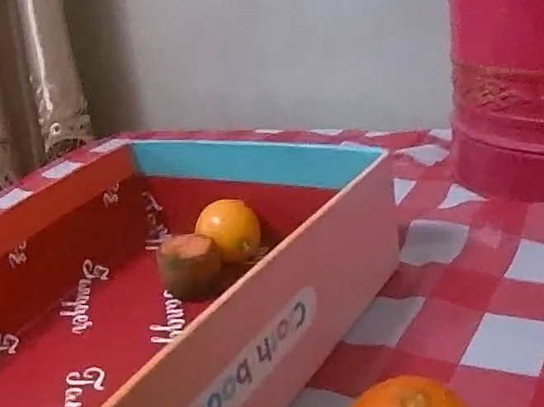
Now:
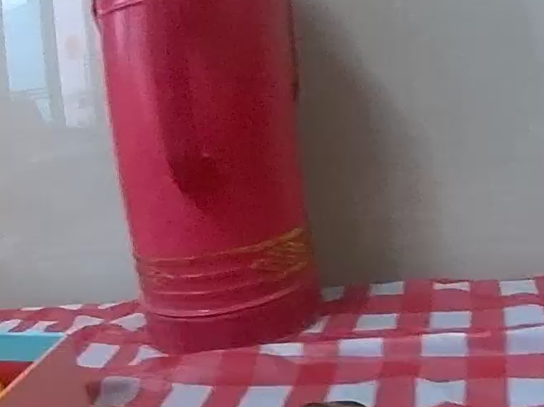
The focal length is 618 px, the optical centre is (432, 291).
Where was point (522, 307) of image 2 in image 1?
out of view
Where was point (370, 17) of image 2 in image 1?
out of view
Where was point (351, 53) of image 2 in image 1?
out of view
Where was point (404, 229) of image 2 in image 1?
out of view
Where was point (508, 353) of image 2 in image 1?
out of view
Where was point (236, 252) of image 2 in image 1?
out of view
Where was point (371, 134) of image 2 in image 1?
out of view
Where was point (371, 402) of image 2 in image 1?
out of view
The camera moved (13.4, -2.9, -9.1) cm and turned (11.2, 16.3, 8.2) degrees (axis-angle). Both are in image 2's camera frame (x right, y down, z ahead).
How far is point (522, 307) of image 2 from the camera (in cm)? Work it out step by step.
In image 1: out of view, so can't triangulate
Depth by eye ≈ 47.2 cm
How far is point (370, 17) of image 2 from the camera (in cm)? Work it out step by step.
In image 1: out of view, so can't triangulate
Depth by eye ≈ 49.3 cm
